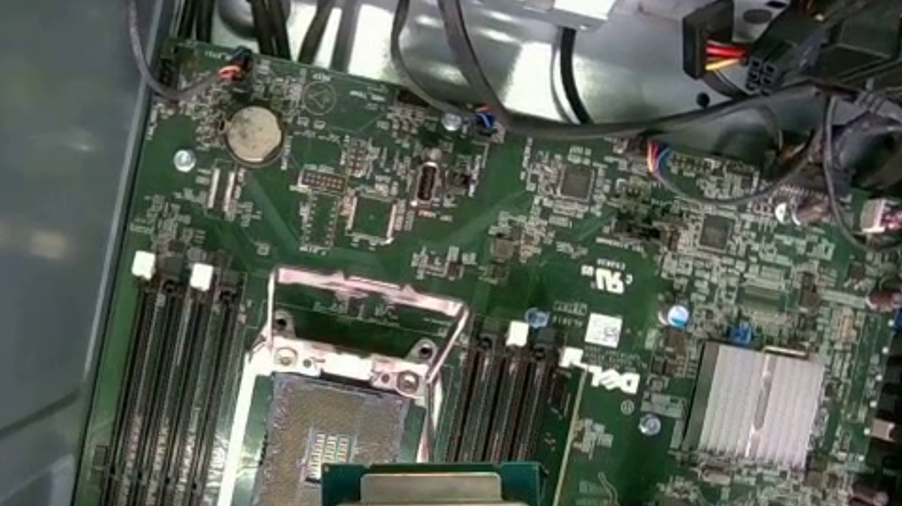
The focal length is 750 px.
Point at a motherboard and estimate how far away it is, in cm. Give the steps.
Location: (363, 280)
Endpoints: (105, 342), (855, 477)
Size in the image = √((855 − 105)² + (477 − 342)²) = 762 px
True size ≈ 29.9 cm
Distance = focal length × true size ÷ size in the image = 750 × 29.9 ÷ 762 = 29.4 cm
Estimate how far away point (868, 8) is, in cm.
20.9
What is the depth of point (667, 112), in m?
0.301
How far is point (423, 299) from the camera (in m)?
0.284
